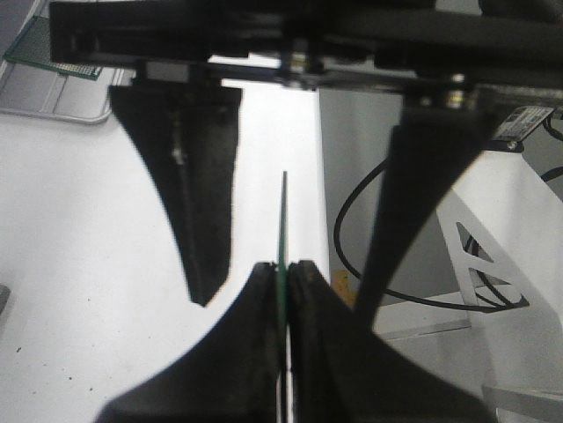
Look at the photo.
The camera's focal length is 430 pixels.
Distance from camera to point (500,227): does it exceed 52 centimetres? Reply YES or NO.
NO.
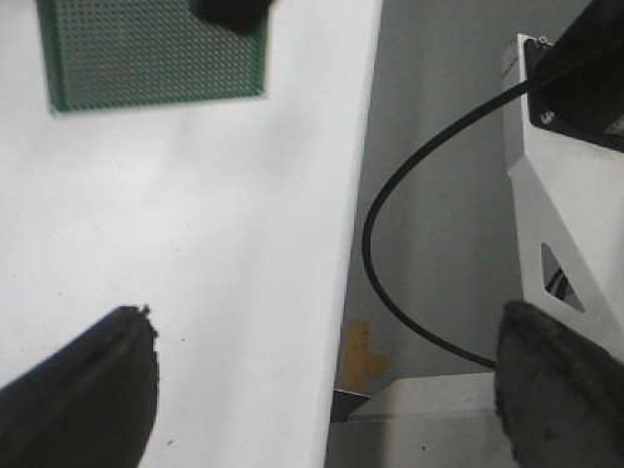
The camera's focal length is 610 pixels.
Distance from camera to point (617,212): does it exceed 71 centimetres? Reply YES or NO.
NO.
